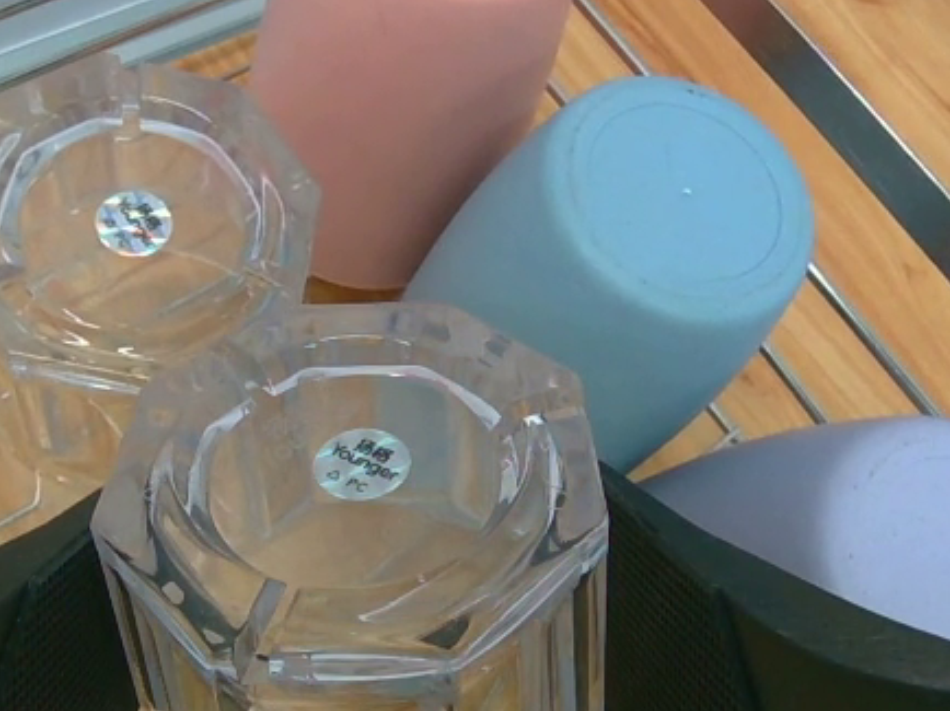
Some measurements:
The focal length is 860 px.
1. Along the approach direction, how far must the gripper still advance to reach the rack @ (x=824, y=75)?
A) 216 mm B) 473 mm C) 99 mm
C
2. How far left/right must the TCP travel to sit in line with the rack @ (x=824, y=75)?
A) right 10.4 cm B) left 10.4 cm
A
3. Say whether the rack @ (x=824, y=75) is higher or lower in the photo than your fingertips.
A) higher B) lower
A
